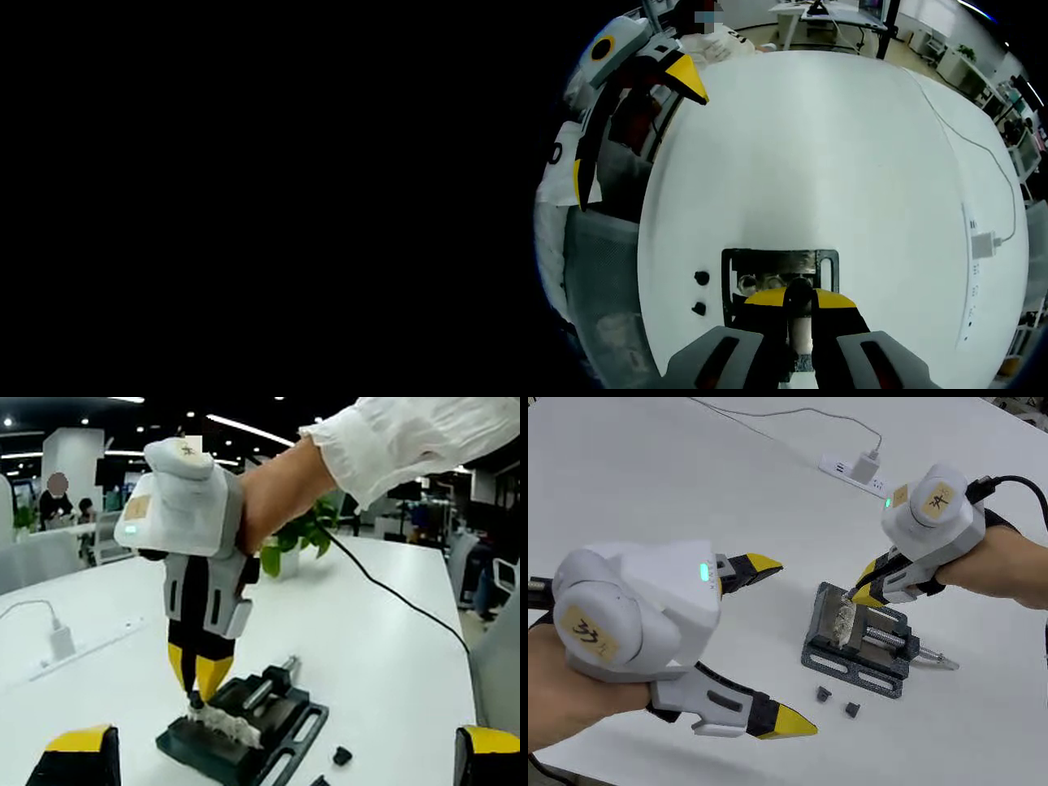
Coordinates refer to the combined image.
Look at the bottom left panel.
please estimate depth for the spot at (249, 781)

8.9 in

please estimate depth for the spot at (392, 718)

12.2 in

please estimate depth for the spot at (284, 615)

24.4 in

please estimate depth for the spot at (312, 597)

29.3 in

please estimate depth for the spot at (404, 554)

53.7 in

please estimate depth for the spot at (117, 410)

168.4 in

